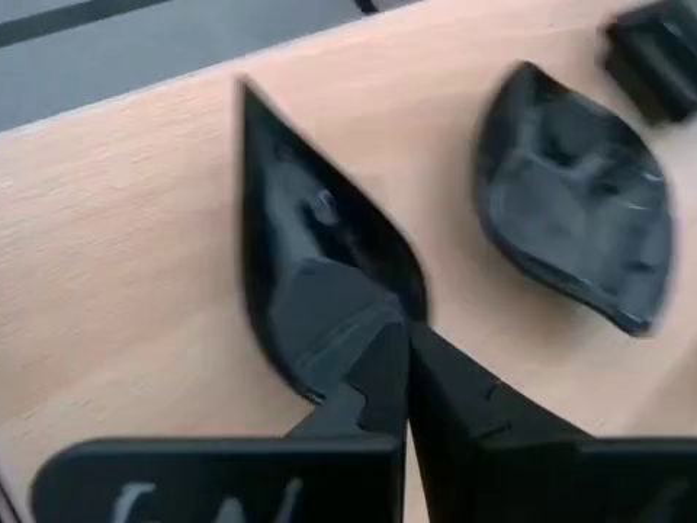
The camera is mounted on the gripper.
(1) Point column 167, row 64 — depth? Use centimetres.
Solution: Approx. 129.9 cm.
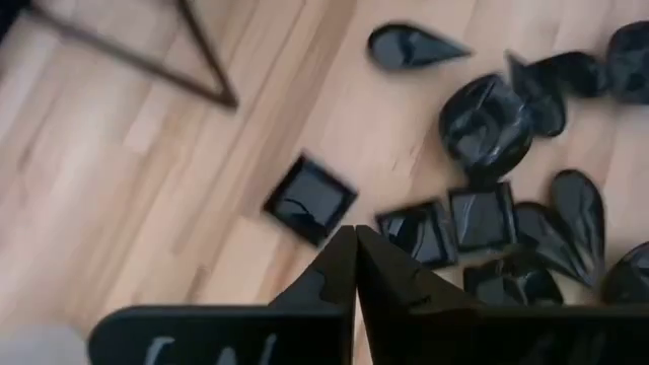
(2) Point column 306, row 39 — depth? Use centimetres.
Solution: Approx. 31.4 cm.
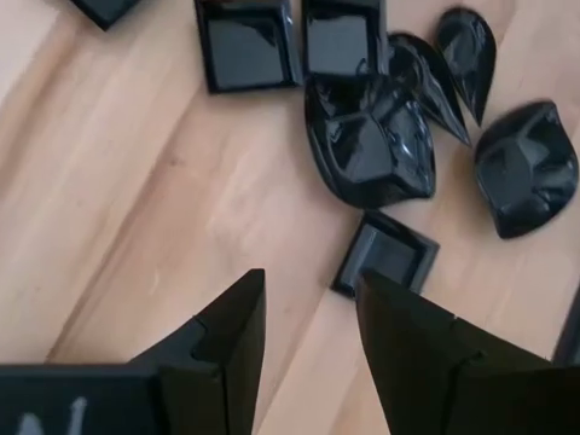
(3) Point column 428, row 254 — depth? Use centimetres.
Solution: Approx. 27.4 cm.
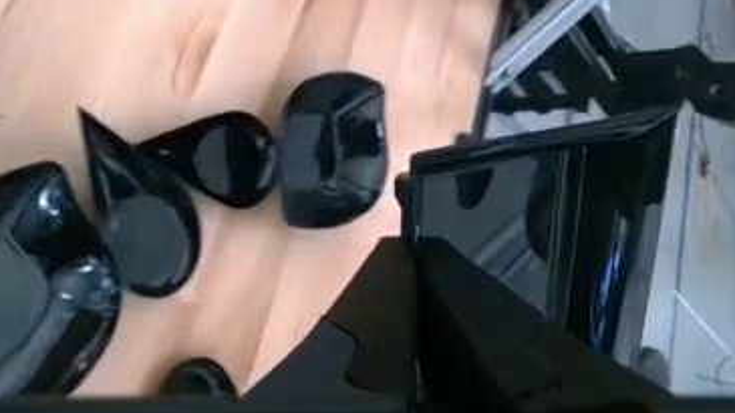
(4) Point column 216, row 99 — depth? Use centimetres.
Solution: Approx. 33.1 cm.
